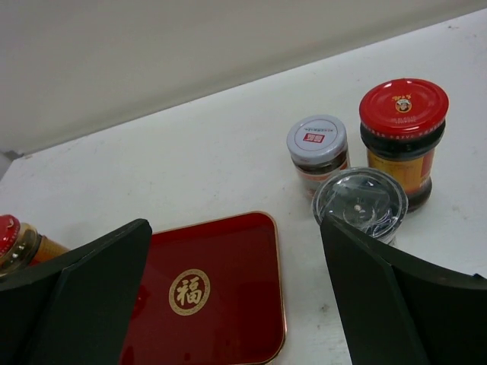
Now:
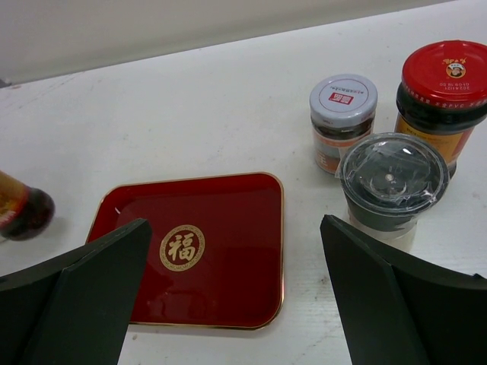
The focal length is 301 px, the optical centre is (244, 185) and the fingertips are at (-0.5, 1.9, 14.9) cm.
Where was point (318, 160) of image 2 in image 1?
[306, 194]
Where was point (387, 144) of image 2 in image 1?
[351, 178]
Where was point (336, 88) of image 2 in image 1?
[309, 129]
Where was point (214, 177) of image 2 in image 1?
[213, 221]
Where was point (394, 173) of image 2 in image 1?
[360, 204]
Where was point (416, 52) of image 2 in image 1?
[369, 92]
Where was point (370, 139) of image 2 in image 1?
[337, 175]
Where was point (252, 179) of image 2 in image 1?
[247, 219]
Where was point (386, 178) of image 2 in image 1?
[355, 208]
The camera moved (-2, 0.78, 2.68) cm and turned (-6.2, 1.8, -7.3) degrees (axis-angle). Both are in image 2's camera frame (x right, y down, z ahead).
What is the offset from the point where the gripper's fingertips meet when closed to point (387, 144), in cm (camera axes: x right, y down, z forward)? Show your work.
In image 1: (351, 178)
Lens distortion: small
With the camera's turn undone = (351, 178) rotated by (6.2, -1.8, 7.3) degrees = (343, 159)
Shift in x = 343 - 387 = -44 px
Pixels from centre = 343 - 244 = 99 px
Depth = (focal length * move right - pixels from centre * move ahead) / shift = (301 * (-2) - 99 * 2.68) / (-44) = (-602 - 265.32) / (-44) = -867.32 / (-44) = 19.7 cm
Right of the camera = (x - centre x) * depth / focal length = (387 - 244) * 19.7 / 301 = 9.4 cm
Down from the camera = (y - centre y) * depth / focal length = (144 - 185) * 19.7 / 301 = -2.7 cm
Offset = (right, down, depth) - fingertips = (9.4, -2.7, 19.7) - (-0.5, 1.9, 14.9) = (9.9, -4.6, 4.8) cm
Between the fingers? no
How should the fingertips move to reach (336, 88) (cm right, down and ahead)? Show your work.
In image 1: (309, 129)
Lens distortion: small
With the camera's turn undone = (309, 129) rotated by (6.2, -1.8, 7.3) degrees = (309, 103)
Shift in x = 309 - 336 = -27 px
Pixels from centre = 309 - 244 = 65 px
Depth = (focal length * move right - pixels from centre * move ahead) / shift = (301 * (-2) - 65 * 2.68) / (-27) = (-602 - 174.2) / (-27) = -776.2 / (-27) = 28.7 cm
Right of the camera = (x - centre x) * depth / focal length = (336 - 244) * 28.7 / 301 = 8.8 cm
Down from the camera = (y - centre y) * depth / focal length = (88 - 185) * 28.7 / 301 = -9.2 cm
Offset = (right, down, depth) - fingertips = (8.8, -9.2, 28.7) - (-0.5, 1.9, 14.9) = (9.3, -11.1, 13.8) cm
Between the fingers? no
